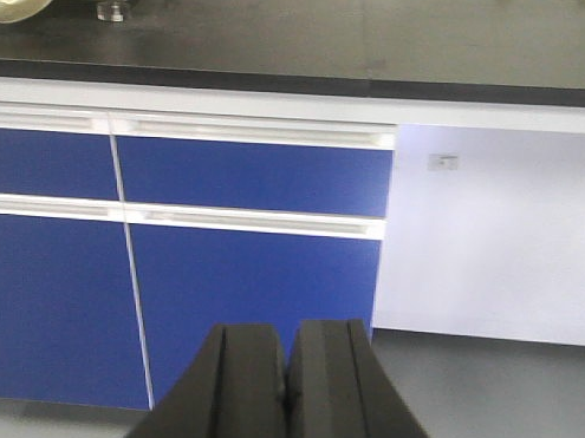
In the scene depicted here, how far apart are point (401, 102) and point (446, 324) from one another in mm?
764

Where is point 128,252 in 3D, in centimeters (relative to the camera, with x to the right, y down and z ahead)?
(-25.7, 5.2, 91.2)

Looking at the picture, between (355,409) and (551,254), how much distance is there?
126.0cm

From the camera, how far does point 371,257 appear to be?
877 mm

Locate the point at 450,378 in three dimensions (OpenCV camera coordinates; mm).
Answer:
(334, 336, 1238)

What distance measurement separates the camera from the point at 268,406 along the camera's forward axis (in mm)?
90

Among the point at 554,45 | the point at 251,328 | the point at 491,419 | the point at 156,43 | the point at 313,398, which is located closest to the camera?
the point at 313,398

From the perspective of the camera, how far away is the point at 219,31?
2.904 feet

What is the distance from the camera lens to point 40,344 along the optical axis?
3.401ft

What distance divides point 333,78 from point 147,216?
1.159ft

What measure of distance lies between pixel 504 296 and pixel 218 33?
843 millimetres

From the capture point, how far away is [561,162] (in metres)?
1.122

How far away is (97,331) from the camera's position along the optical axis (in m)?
1.007

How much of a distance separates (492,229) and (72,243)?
815 millimetres

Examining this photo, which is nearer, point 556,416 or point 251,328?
point 251,328

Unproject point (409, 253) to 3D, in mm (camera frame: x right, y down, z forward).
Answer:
(255, 75, 1270)

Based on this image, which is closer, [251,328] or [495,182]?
[251,328]

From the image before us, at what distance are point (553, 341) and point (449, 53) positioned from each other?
2.656 feet

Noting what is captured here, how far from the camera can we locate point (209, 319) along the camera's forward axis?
972mm

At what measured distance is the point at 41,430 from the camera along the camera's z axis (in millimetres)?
1140

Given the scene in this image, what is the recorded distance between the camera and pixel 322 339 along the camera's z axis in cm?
10.5

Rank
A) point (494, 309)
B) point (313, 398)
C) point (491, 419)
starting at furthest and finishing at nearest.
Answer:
1. point (494, 309)
2. point (491, 419)
3. point (313, 398)
